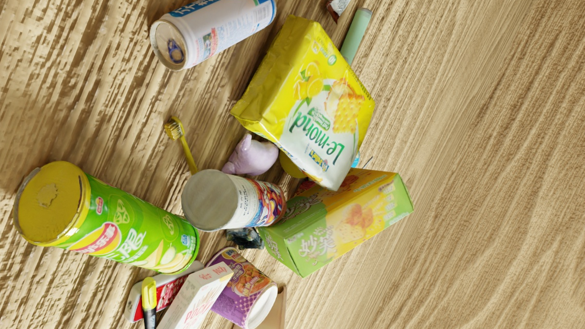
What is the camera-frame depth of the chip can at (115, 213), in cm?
47.8
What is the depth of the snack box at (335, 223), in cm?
75.9
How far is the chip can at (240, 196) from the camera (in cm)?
63.4
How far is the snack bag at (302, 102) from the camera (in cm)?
65.9
